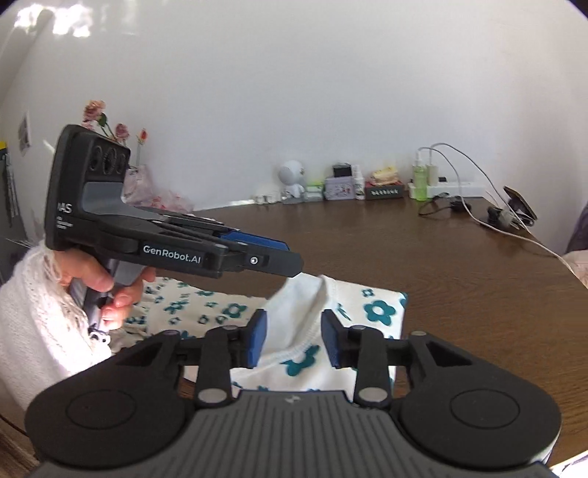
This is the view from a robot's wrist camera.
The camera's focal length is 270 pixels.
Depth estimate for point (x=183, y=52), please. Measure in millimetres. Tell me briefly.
Close to 777 mm.

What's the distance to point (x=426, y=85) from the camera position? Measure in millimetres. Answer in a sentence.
The camera is 628 mm from point (x=426, y=85).

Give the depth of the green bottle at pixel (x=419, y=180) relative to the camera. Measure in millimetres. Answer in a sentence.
It's 636 mm away.

